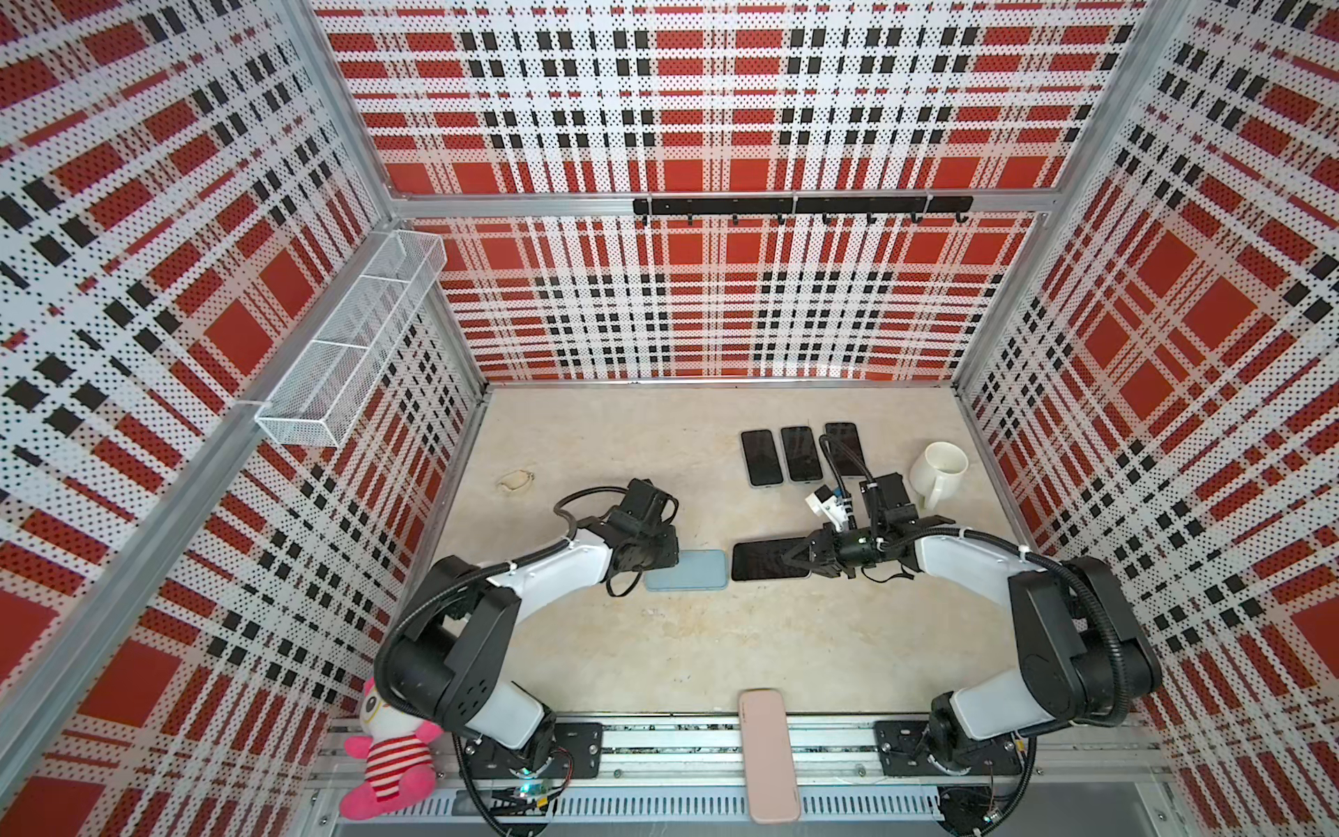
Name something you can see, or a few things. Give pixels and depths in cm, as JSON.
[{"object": "blue case", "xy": [763, 469], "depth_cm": 107.1}, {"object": "black phone", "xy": [803, 464], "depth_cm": 106.7}, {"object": "white wire basket", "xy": [321, 388], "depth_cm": 70.8}, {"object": "pink phone on rail", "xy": [771, 775], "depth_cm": 71.1}]
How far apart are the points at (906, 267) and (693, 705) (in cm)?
90.8
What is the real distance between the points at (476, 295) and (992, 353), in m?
1.14
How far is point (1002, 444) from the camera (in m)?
1.13
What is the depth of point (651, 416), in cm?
118.0
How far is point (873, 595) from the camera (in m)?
0.90
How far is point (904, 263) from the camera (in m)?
1.04
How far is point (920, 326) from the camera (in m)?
1.16
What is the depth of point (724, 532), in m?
0.98
